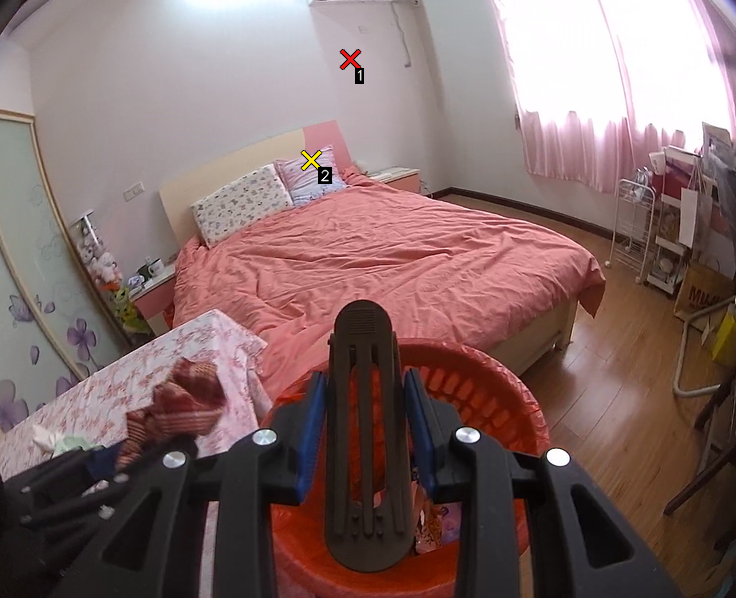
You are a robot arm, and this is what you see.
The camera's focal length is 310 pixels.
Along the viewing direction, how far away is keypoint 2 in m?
2.12
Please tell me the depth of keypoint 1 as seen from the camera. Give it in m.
2.04
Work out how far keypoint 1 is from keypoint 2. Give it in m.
1.08
